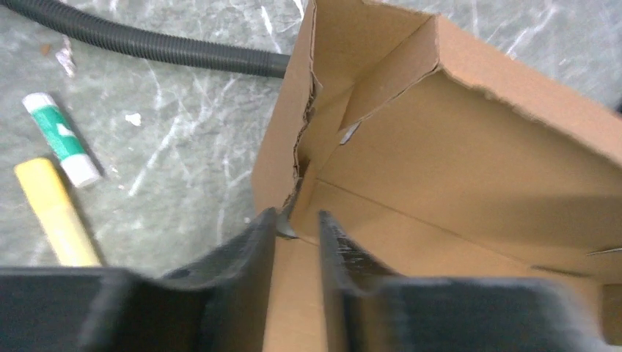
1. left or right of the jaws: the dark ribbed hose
left
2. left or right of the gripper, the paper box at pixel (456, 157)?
right
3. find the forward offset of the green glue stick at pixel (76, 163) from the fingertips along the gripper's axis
around 8.5 cm
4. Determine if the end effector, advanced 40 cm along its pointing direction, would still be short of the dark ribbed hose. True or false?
false
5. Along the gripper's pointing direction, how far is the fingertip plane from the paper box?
around 7.8 cm
